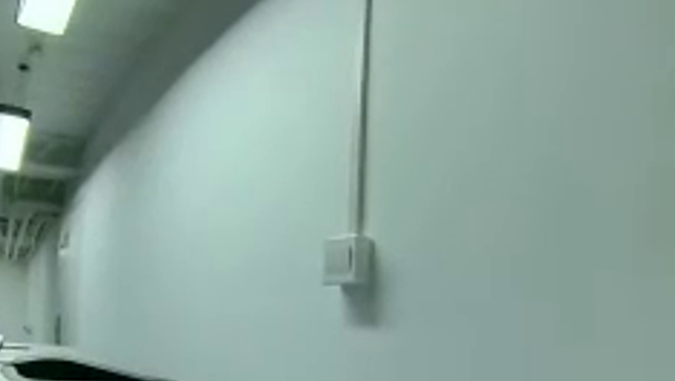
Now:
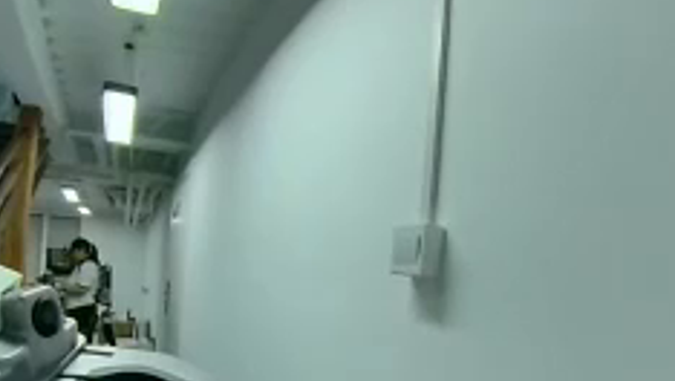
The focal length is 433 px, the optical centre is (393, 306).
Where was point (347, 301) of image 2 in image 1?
[275, 314]
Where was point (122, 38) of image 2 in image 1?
[17, 60]
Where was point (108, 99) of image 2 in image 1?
[0, 122]
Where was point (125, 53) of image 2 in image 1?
[18, 75]
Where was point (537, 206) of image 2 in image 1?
[457, 213]
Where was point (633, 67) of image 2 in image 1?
[534, 97]
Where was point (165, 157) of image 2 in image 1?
[52, 185]
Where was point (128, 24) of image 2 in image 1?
[25, 44]
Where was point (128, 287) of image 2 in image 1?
[16, 325]
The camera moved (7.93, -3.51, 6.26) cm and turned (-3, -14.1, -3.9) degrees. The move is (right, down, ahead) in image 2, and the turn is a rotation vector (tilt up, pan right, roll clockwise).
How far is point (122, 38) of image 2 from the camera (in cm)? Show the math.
Match in image 1: (17, 60)
Lens distortion: too large to triangulate
Depth by eye ~ 215.3 cm
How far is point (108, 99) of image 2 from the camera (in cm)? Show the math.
Match in image 1: (0, 122)
Lens distortion: too large to triangulate
Depth by eye ~ 226.3 cm
